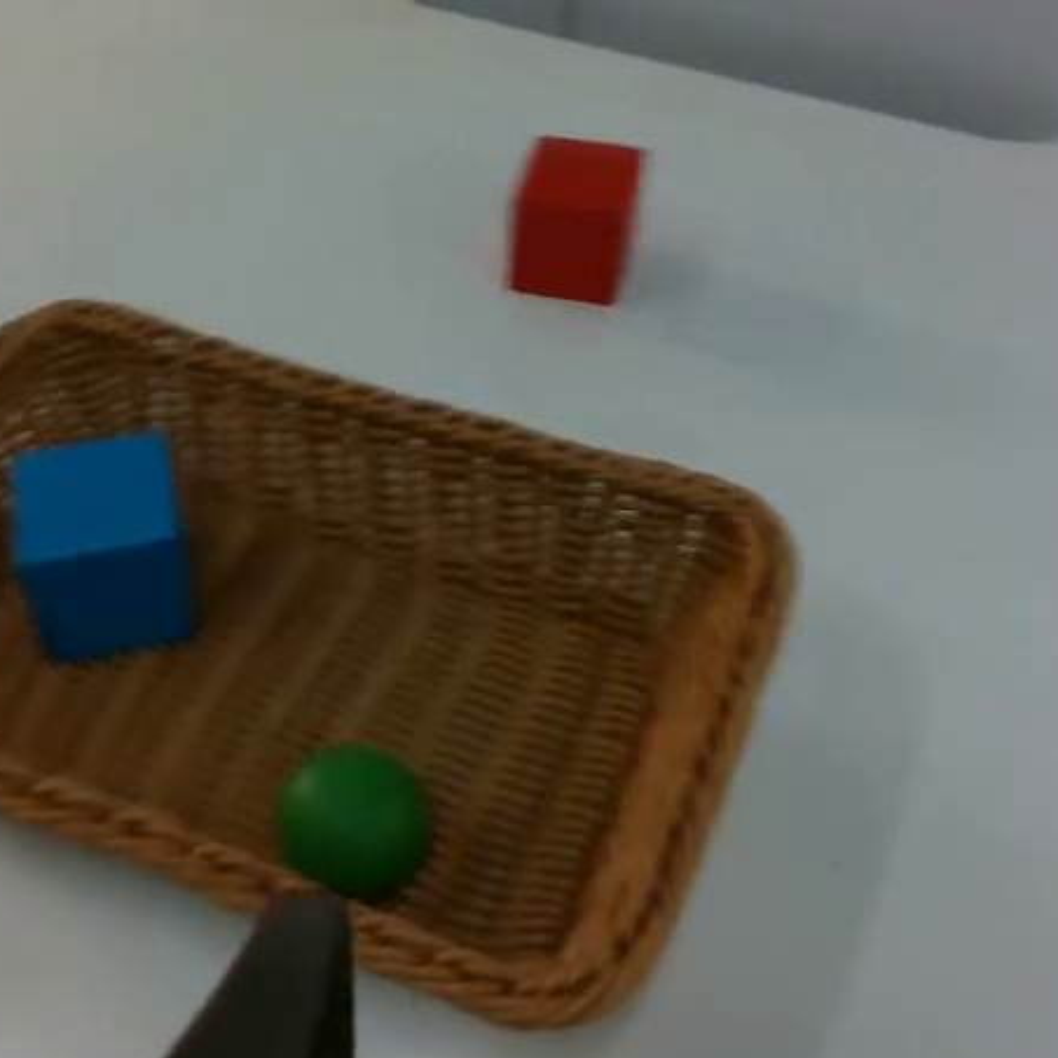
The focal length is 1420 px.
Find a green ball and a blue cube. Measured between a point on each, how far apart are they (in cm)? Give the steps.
Green ball: at (354, 813), depth ≈ 40.5 cm
Blue cube: at (99, 537), depth ≈ 44.7 cm
Gap in the image plane ≈ 11.5 cm
Depth gap = 44.7 - 40.5 = 4.2 cm
Straight-line distance = sqrt(gap in the image plane^2 + depth gap^2) = sqrt(11.5^2 + 4.2^2) = 12.2 cm
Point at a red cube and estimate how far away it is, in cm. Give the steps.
Position in the image: (579, 193)
Edge pixels: (560, 295), (585, 141)
Apparent size = sqrt((585 - 560)^2 + (295 - 141)^2) = 156 px
Actual size ≈ 6.5 cm
Depth = focal length * actual size / apparent size = 1420 * 6.5 / 156 = 59.2 cm
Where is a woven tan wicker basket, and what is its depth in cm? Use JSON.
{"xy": [520, 609], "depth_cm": 49.4}
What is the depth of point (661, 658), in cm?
47.2
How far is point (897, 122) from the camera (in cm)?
71.4
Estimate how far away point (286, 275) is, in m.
0.64
